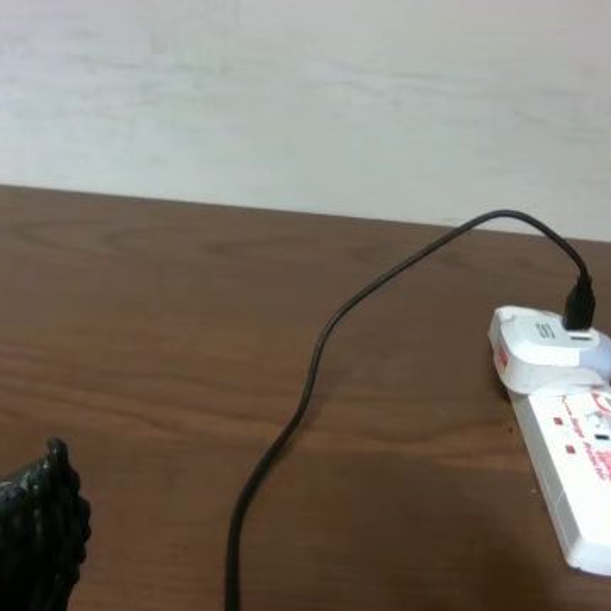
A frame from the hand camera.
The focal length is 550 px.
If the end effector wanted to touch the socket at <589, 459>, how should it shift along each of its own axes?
right 5.2 in, down 5.1 in and forward 6.5 in
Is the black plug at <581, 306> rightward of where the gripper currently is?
yes
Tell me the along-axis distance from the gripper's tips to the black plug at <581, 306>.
about 9.4 in
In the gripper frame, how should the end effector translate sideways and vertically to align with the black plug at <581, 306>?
right 5.7 in and down 2.8 in
